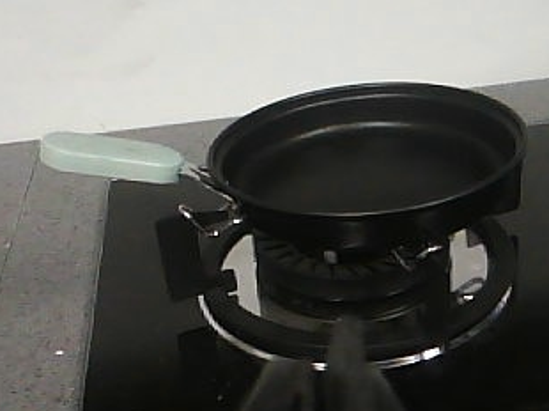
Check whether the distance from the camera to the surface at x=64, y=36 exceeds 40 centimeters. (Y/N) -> Y
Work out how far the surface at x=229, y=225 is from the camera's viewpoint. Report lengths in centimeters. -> about 45.3 centimeters
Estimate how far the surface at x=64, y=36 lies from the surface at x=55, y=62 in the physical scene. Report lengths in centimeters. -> about 2.3 centimeters
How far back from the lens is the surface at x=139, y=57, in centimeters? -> about 70.1 centimeters
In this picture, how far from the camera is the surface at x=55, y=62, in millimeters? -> about 694 millimeters
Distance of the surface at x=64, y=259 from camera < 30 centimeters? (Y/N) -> N
